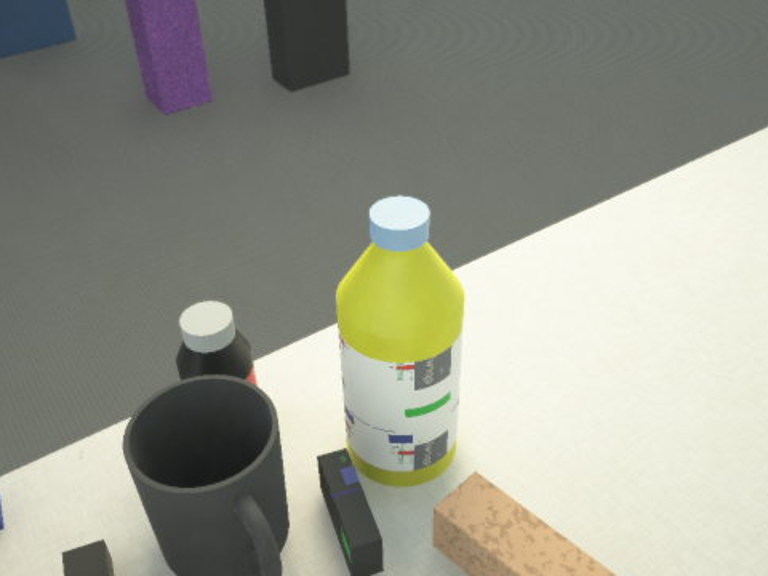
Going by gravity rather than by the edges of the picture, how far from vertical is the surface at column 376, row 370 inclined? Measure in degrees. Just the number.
0
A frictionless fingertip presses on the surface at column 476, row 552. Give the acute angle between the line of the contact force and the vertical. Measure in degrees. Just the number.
89
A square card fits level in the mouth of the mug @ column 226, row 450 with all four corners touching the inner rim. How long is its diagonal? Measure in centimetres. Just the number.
7.2
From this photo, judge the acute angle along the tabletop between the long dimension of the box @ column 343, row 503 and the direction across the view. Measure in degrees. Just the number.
71
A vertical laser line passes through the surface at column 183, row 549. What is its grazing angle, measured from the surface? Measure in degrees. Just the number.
2
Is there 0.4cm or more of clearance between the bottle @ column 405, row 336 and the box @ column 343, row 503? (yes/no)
yes
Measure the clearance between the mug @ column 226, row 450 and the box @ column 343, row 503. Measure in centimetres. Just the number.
2.1
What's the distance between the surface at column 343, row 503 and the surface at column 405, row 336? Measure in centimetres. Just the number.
10.3
